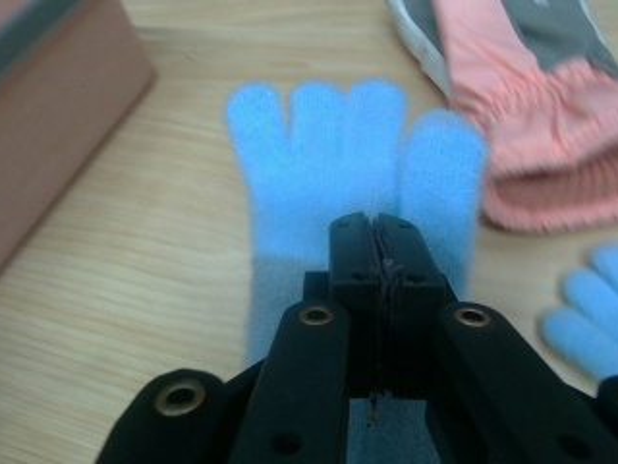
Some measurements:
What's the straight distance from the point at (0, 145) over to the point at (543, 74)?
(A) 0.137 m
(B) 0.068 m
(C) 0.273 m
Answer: C
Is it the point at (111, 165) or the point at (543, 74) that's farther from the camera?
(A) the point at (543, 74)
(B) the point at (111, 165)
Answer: B
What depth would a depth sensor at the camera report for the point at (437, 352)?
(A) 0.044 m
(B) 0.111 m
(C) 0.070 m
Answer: C
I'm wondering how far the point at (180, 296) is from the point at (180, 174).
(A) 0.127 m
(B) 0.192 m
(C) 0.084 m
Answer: C
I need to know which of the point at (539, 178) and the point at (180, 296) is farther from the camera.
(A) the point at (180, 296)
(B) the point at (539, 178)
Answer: A
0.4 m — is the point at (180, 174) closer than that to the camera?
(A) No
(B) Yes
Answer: B
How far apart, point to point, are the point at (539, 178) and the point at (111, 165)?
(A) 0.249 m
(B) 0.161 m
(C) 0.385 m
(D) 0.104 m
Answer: A
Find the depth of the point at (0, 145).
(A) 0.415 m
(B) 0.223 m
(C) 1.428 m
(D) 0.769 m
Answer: B
